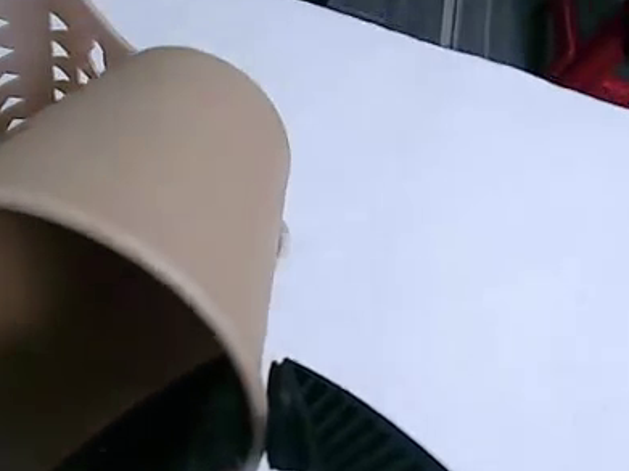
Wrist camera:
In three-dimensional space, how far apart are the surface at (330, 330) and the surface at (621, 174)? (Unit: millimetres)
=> Somewhere around 243 mm.
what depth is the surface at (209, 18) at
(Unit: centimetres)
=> Roughly 47.3 cm from the viewpoint.
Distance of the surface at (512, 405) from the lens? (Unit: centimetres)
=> The camera is 40.3 cm from the surface at (512, 405).
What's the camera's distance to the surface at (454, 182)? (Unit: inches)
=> About 18.2 in from the camera.
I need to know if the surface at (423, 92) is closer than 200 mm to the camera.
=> No.
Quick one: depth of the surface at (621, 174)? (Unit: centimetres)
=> 49.9 cm, roughly.
